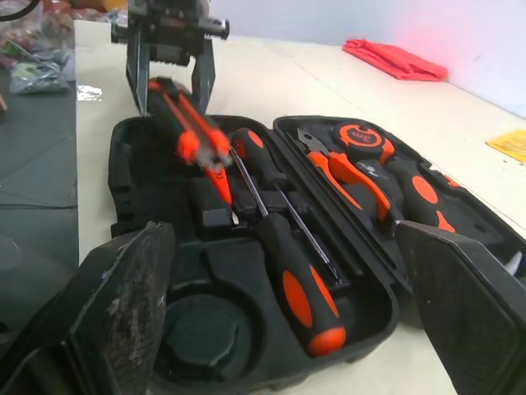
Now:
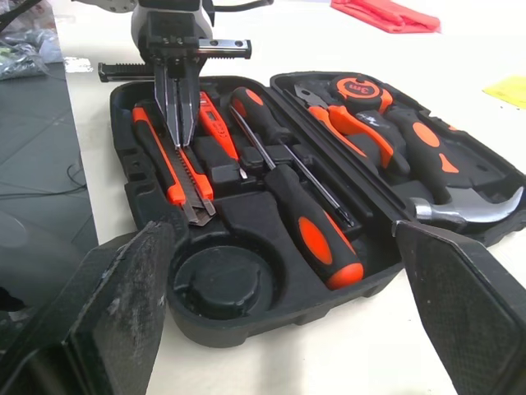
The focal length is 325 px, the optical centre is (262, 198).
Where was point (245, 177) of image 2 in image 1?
[236, 222]
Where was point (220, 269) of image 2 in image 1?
[197, 323]
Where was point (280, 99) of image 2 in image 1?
[281, 143]
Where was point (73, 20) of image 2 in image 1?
[92, 50]
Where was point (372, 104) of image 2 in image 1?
[373, 153]
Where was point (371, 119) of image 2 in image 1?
[371, 169]
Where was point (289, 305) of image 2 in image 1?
[263, 371]
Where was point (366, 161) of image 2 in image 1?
[360, 214]
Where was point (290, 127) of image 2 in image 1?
[288, 172]
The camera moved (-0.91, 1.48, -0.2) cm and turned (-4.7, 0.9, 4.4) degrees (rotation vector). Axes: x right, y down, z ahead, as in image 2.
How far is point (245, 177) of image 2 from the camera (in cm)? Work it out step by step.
Same point in image 1: (236, 222)
Lens distortion: small
Without the rotation = (236, 222) rotated by (4.7, -0.9, -4.4) degrees = (232, 197)
Shift in y = 197 - 177 = 20 px
Pixels from centre = 197 - 198 = -1 px
Depth = (focal length · move down - pixels from centre · move ahead) / shift = (325 · 1.48 - (-1) · (-0.2)) / 20 = (481 - 0.2) / 20 = 480.8 / 20 = 24.0 cm
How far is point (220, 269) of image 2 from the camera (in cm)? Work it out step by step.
Same point in image 1: (197, 323)
Lens distortion: small
Without the rotation = (197, 323) rotated by (4.7, -0.9, -4.4) degrees = (202, 298)
Shift in y = 298 - 269 = 29 px
Pixels from centre = 298 - 198 = 100 px
Depth = (focal length · move down - pixels from centre · move ahead) / shift = (325 · 1.48 - 100 · (-0.2)) / 29 = (481 - (-20)) / 29 = 501 / 29 = 17.3 cm
